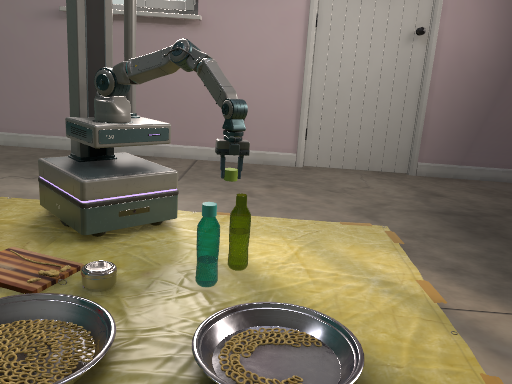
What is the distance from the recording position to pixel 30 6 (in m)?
3.328

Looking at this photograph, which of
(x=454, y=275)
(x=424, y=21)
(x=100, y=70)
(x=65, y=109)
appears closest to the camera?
(x=454, y=275)

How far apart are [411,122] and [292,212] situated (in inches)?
59.96

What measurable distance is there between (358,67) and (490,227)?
1512mm

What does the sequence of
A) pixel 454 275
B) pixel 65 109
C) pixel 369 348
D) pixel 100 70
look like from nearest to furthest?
pixel 369 348
pixel 454 275
pixel 100 70
pixel 65 109

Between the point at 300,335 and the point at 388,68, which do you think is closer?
the point at 300,335

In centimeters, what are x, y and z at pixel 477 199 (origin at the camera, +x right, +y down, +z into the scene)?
(138.2, 4.7, 290.5)

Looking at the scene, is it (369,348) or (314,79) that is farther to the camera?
(314,79)

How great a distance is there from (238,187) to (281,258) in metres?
1.076

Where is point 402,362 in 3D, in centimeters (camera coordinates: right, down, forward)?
(37.4, 43.5, 118.8)

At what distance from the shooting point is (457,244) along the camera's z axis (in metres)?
2.082

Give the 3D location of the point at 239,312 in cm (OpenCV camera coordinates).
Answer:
(-4.6, 33.6, 129.9)

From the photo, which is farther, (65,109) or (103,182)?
(65,109)

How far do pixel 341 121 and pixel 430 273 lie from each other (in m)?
1.870

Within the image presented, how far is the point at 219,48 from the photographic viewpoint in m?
3.338

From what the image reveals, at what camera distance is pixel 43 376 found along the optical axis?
1.030 meters

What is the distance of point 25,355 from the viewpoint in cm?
111.2

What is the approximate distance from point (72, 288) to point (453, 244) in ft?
5.199

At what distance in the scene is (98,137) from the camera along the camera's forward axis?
1813 mm

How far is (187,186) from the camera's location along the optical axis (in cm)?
275.3

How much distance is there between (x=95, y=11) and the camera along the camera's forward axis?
195.4 centimetres

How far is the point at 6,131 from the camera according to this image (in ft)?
11.715

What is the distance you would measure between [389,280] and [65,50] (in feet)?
9.453
